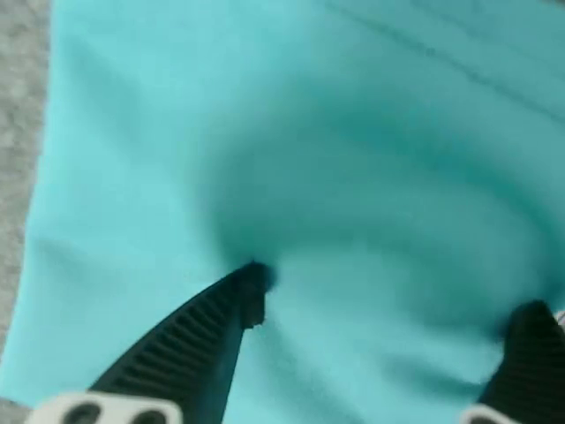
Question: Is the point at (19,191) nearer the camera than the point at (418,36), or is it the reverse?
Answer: The point at (418,36) is in front.

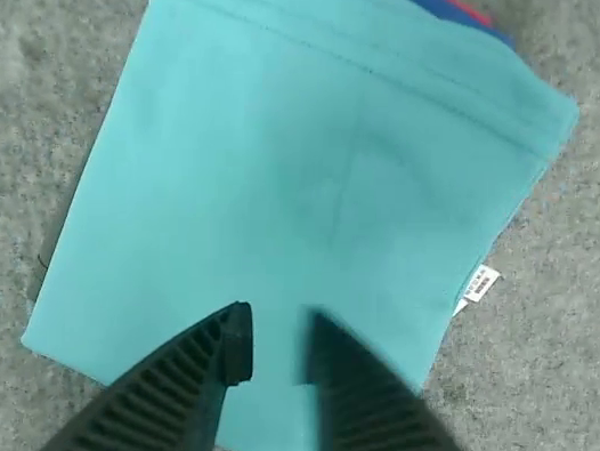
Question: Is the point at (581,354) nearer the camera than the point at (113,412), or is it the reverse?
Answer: The point at (113,412) is in front.

